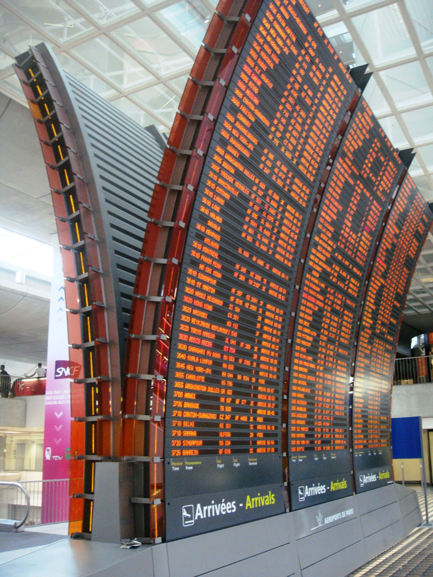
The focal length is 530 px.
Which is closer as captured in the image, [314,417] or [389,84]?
[314,417]

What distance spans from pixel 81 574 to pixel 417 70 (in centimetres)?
1119

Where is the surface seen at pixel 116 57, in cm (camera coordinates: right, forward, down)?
(-207, 1086, -477)

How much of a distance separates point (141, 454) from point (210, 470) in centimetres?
72

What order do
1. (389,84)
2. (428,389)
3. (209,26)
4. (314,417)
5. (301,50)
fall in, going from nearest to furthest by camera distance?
1. (209,26)
2. (301,50)
3. (314,417)
4. (389,84)
5. (428,389)

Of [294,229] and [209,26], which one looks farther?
[294,229]

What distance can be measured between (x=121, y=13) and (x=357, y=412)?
8.14 m

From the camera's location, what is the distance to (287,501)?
5.57 m

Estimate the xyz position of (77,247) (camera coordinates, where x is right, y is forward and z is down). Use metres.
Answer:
(-1.28, 4.84, -0.38)

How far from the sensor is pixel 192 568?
3.95 m

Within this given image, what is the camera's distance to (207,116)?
14.5 feet

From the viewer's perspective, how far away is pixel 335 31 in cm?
1005

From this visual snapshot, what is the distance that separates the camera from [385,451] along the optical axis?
9023mm

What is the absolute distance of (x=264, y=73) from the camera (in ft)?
16.2

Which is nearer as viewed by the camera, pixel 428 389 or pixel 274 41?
pixel 274 41

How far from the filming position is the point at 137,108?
41.2 ft

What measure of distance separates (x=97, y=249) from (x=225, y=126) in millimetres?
1589

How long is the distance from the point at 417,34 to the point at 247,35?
6.88 meters

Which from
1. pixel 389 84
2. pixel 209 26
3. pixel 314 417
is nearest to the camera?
pixel 209 26

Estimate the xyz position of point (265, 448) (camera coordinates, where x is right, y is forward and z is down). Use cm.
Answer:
(50, 546, 166)

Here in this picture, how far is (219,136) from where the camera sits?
14.9 feet

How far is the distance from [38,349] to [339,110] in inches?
1115

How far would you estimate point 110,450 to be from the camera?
434 cm
